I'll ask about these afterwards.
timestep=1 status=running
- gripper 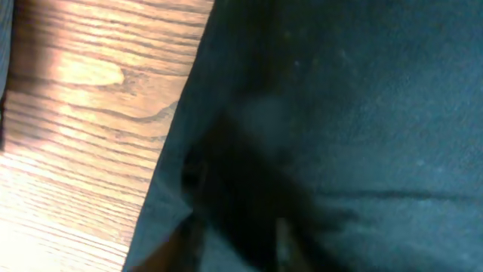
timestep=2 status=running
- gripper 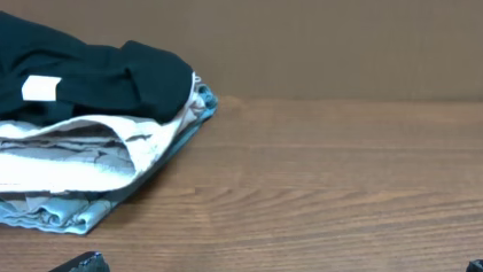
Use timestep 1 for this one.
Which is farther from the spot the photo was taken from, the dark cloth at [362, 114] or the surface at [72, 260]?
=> surface at [72, 260]
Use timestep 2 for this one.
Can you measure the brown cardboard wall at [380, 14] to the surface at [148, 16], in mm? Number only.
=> 342
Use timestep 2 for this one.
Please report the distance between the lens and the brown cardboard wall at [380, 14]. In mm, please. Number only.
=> 536
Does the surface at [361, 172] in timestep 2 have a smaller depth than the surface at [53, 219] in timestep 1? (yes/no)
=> no
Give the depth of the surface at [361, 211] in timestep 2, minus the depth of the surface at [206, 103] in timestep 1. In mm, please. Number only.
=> 251
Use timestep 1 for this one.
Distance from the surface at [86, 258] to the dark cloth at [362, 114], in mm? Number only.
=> 212
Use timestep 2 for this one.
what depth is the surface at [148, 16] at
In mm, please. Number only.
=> 568
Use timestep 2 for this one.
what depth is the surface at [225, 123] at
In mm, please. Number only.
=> 547
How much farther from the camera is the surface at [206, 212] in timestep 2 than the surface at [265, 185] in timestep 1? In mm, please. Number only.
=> 248
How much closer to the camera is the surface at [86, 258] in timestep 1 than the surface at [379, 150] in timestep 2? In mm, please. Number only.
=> 285
